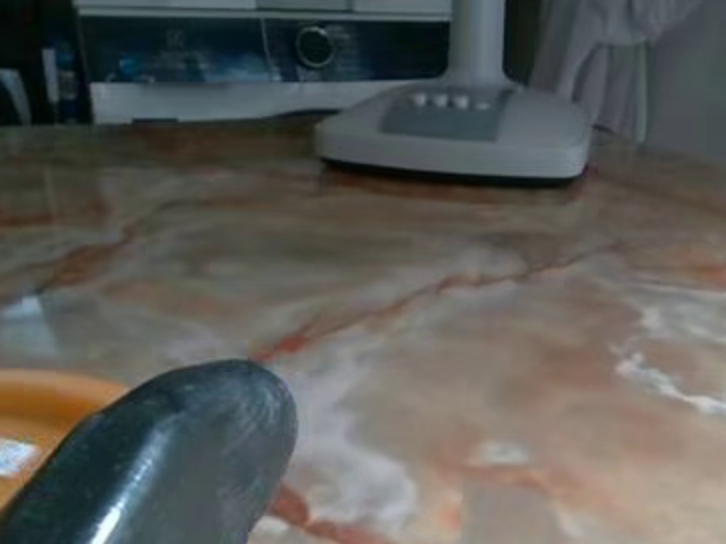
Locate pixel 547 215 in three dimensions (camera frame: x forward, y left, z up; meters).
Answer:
(0.587, -0.136, 0.042)

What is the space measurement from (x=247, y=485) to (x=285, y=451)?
13 mm

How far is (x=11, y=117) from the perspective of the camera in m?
1.160

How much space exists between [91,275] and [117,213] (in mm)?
122

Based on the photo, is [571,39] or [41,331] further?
[571,39]

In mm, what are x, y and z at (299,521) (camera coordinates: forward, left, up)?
(259, 20, -80)

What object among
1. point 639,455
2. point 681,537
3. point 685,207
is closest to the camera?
point 681,537

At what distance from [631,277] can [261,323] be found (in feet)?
0.718

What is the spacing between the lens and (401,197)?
633 mm

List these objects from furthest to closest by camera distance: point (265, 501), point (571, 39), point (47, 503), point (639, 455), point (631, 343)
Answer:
point (571, 39)
point (631, 343)
point (639, 455)
point (265, 501)
point (47, 503)

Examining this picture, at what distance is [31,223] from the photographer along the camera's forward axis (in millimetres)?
561

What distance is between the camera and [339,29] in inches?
44.46

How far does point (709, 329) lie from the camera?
39.4cm

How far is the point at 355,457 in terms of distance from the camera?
292 mm

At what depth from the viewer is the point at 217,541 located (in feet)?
0.272

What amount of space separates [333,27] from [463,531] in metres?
0.970

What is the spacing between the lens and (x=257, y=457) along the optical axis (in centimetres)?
9.5

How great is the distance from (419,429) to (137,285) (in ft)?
0.685

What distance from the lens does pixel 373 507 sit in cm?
26.4

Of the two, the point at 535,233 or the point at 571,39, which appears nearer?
the point at 535,233

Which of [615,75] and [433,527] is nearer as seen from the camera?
[433,527]

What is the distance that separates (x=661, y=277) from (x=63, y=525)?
1.473 ft

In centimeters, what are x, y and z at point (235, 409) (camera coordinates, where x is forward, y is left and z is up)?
(9.2, 1.4, -1.5)
